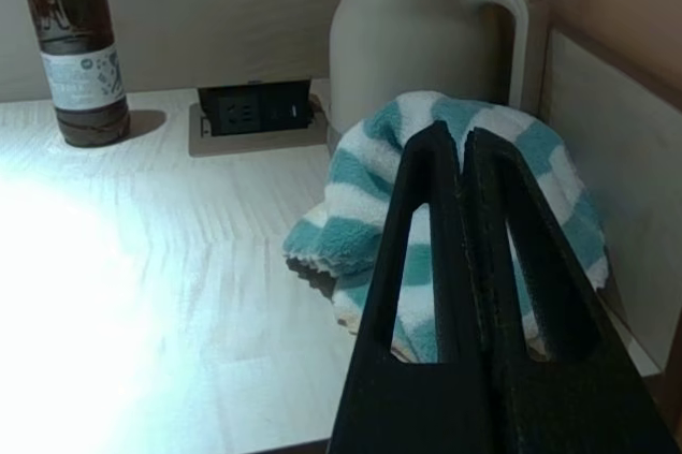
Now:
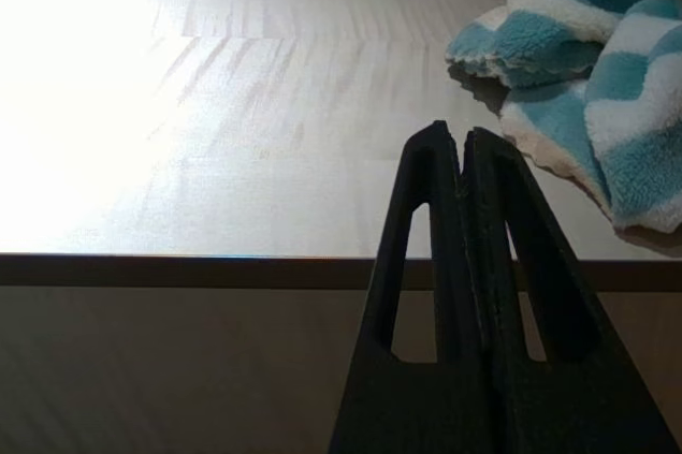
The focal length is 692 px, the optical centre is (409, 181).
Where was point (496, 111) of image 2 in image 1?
[329, 297]
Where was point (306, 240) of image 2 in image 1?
[178, 451]
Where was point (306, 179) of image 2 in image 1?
[172, 391]
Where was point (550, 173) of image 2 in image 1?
hidden
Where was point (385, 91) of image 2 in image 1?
[233, 292]
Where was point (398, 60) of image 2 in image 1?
[243, 258]
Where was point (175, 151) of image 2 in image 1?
[49, 385]
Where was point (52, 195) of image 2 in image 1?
out of view
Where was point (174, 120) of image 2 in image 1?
[45, 353]
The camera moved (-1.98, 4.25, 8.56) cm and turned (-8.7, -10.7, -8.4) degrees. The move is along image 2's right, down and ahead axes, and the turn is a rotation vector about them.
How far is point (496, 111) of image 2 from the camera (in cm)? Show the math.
Match in image 1: (329, 297)
Lens distortion: small
Without the rotation = (329, 297) rotated by (8.7, 10.7, 8.4) degrees = (450, 187)
Parallax in y = 187 - 111 = 76 px
Pixels from centre = 187 - 181 = 6 px
Depth = (focal length × move down - pixels from centre × move ahead) / parallax = (692 × 4.25 - 6 × 8.56) / 76 = (2941 - 51.36) / 76 = 2889.64 / 76 = 38.0 cm
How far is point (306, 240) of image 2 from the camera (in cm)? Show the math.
Match in image 1: (178, 451)
Lens distortion: small
Without the rotation = (178, 451) rotated by (8.7, 10.7, 8.4) degrees = (295, 303)
Parallax in y = 303 - 240 = 63 px
Pixels from centre = 303 - 181 = 122 px
Depth = (focal length × move down - pixels from centre × move ahead) / parallax = (692 × 4.25 - 122 × 8.56) / 63 = (2941 - 1044.32) / 63 = 1896.68 / 63 = 30.1 cm
